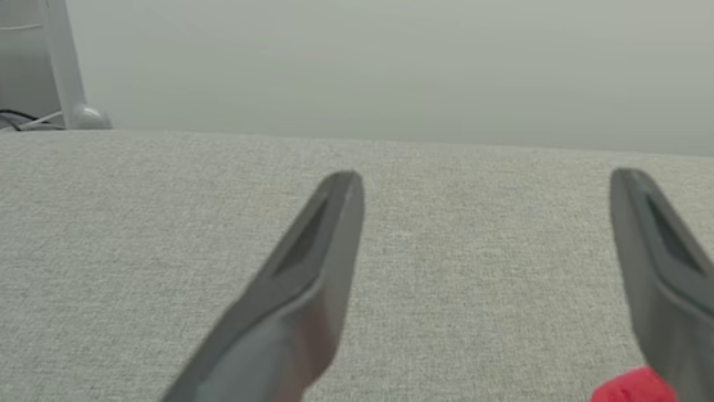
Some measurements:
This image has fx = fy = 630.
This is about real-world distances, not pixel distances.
The direct distance between the spot at pixel (536, 260) and the spot at pixel (446, 22) works out to 14.4in.
Relative to the camera, the spot at pixel (360, 18) sits at a depth of 25.2in.
The z-distance from the camera to the spot at pixel (41, 307) is 12.5in.
Between the spot at pixel (446, 22) and the spot at pixel (536, 260), the one lying at greater depth is the spot at pixel (446, 22).
The spot at pixel (90, 141) and the spot at pixel (360, 18) sit about 11.6in from each other.
